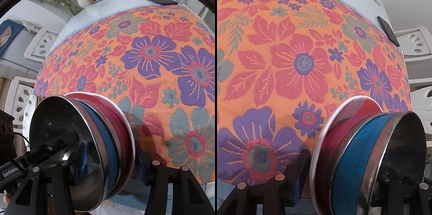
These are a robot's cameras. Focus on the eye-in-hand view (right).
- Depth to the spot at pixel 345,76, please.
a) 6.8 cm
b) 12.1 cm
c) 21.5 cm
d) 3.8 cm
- c)
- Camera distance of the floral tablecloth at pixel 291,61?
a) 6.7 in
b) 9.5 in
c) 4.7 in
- a)
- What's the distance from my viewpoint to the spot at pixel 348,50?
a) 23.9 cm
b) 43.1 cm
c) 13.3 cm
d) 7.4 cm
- a)
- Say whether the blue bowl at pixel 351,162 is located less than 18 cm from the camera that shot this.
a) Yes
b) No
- a)
